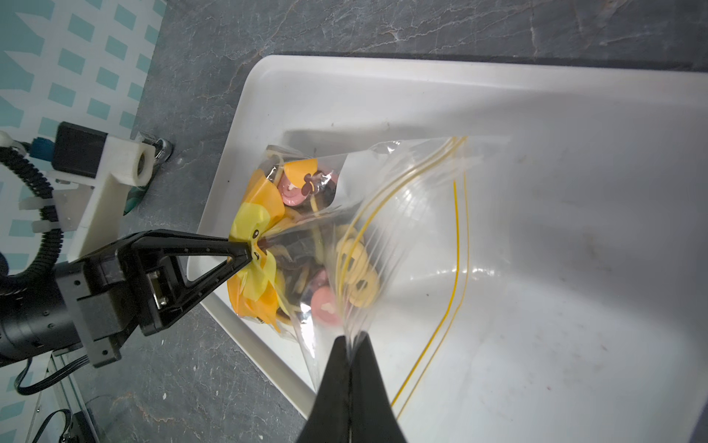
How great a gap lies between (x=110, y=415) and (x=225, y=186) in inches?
14.97

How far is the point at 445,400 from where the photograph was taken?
15.9cm

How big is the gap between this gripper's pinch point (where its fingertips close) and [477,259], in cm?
10.9

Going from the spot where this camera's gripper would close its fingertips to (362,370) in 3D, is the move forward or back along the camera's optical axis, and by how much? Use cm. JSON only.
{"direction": "back", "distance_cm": 2.0}

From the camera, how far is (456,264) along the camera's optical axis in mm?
166

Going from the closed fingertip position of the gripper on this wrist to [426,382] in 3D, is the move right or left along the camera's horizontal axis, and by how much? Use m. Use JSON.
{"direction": "right", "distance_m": 0.052}

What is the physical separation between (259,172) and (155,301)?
4.44 inches

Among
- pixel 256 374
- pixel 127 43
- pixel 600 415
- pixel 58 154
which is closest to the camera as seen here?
pixel 600 415

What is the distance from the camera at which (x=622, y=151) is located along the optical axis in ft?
0.438

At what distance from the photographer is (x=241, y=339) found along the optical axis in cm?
25.0

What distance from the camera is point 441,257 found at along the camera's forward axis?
0.560 feet

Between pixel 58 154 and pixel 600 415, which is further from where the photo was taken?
pixel 58 154

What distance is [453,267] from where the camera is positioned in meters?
0.167

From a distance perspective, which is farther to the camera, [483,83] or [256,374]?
[256,374]

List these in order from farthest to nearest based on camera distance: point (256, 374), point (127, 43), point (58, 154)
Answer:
point (127, 43) → point (256, 374) → point (58, 154)

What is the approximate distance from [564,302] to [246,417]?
28.1 centimetres

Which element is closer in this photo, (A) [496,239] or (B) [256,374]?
(A) [496,239]

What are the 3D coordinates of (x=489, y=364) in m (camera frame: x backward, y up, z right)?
(-0.150, -0.085, 0.086)

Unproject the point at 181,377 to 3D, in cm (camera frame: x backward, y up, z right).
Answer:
(-30.2, -18.6, -20.3)

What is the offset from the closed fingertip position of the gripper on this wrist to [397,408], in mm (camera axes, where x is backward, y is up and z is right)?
(-78, -76, 34)

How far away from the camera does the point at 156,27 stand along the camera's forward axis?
1.772 ft

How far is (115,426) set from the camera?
36.2 centimetres

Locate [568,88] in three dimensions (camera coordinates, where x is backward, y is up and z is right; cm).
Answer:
(-14.9, 7.0, 13.3)

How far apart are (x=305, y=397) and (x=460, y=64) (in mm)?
277

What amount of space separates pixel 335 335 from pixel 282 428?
159 mm

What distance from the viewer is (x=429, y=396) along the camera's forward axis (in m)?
0.164
